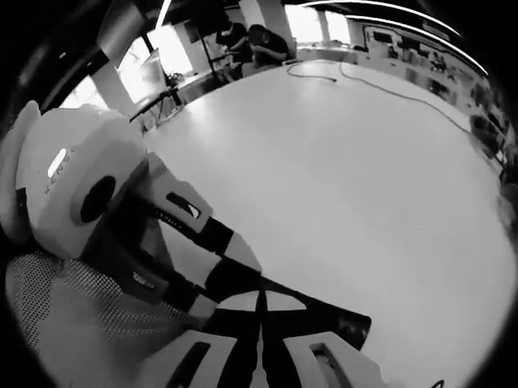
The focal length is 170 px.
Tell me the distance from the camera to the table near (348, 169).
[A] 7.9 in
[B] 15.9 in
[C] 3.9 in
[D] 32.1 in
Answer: [A] 7.9 in
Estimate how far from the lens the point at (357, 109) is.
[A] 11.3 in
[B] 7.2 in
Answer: [A] 11.3 in
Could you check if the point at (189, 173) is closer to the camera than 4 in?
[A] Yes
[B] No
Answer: [B] No
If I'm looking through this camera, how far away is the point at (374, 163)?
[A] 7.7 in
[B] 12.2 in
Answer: [A] 7.7 in
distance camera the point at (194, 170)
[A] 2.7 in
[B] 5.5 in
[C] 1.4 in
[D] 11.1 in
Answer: [D] 11.1 in
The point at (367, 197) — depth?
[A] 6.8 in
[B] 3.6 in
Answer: [A] 6.8 in
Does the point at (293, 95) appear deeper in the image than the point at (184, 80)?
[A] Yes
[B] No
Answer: [B] No
